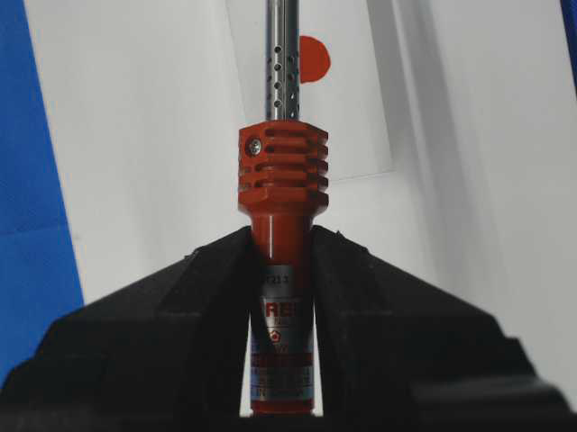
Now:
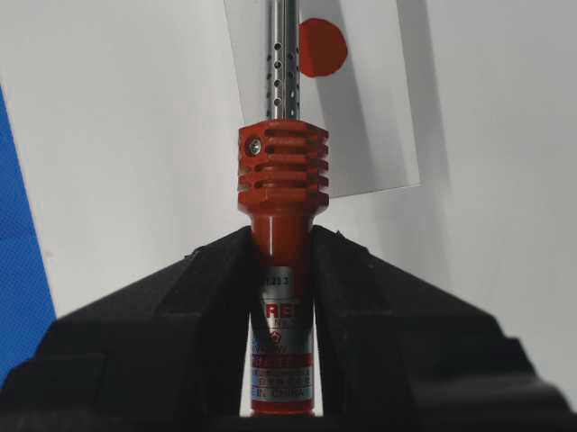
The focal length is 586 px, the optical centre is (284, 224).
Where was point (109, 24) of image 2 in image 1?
[132, 48]
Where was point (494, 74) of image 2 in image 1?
[455, 81]
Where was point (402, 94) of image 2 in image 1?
[376, 96]
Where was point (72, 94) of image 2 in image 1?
[101, 105]
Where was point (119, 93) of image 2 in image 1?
[140, 104]
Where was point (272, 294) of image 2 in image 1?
moved
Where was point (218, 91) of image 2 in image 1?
[223, 100]
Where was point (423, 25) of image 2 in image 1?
[394, 43]
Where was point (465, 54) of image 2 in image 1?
[430, 65]
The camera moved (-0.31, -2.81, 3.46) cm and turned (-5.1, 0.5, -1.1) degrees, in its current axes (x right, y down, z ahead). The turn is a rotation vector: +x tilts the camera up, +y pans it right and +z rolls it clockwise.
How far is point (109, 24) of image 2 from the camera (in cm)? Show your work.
Match in image 1: (132, 48)
Lens distortion: small
Without the rotation = (132, 48) rotated by (5.1, -0.5, 1.1) degrees = (126, -14)
Parallax in y = -14 - 24 = -38 px
Pixels from centre = -14 - 224 = -238 px
Depth = (focal length * move down - pixels from centre * move ahead) / parallax = (586 * (-2.81) - (-238) * 3.46) / (-38) = (-1646.66 - (-823.48)) / (-38) = -823.18 / (-38) = 21.7 cm
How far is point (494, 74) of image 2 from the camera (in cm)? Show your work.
Match in image 1: (455, 81)
Lens distortion: small
Without the rotation = (455, 81) rotated by (5.1, -0.5, 1.1) degrees = (457, 28)
Parallax in y = 28 - 74 = -46 px
Pixels from centre = 28 - 224 = -196 px
Depth = (focal length * move down - pixels from centre * move ahead) / parallax = (586 * (-2.81) - (-196) * 3.46) / (-46) = (-1646.66 - (-678.16)) / (-46) = -968.5 / (-46) = 21.1 cm
